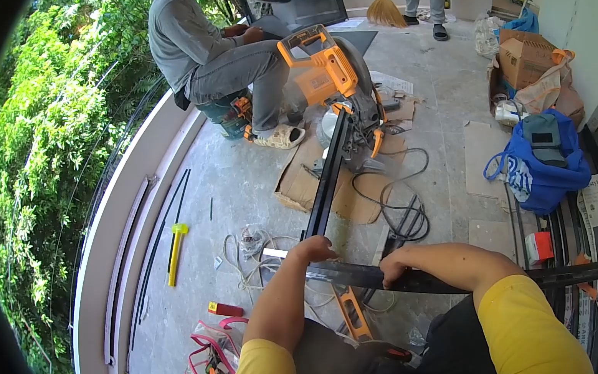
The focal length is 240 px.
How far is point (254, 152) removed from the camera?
3.785ft

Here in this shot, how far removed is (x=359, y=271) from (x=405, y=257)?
0.168m

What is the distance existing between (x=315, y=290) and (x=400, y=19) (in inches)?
76.54

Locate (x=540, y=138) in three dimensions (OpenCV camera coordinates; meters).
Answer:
(0.826, -0.176, 0.481)

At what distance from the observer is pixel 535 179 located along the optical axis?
0.478 m

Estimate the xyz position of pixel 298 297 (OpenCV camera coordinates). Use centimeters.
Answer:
(-0.8, 20.3, 40.1)

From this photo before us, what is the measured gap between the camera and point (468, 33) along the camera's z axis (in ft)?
3.839

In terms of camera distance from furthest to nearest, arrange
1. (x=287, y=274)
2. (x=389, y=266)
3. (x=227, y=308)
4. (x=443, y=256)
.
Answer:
(x=227, y=308), (x=389, y=266), (x=287, y=274), (x=443, y=256)

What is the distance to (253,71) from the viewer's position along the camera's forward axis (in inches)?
30.94

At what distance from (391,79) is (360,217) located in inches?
32.36

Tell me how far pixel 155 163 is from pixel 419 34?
2.037 m

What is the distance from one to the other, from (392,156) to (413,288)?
517 mm

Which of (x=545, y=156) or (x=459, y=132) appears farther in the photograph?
(x=459, y=132)

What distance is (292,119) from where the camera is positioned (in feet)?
3.866

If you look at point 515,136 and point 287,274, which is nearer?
point 287,274

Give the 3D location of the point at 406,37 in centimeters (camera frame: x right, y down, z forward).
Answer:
(73.6, -111.7, 135.0)

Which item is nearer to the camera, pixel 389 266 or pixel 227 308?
pixel 389 266

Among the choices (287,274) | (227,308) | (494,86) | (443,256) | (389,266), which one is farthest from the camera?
(494,86)

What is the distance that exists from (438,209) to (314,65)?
620 mm

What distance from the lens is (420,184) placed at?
0.773 m

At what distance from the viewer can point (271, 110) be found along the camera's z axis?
3.187ft

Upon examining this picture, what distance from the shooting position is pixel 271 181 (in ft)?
3.370

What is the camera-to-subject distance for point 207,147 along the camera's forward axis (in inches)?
52.12
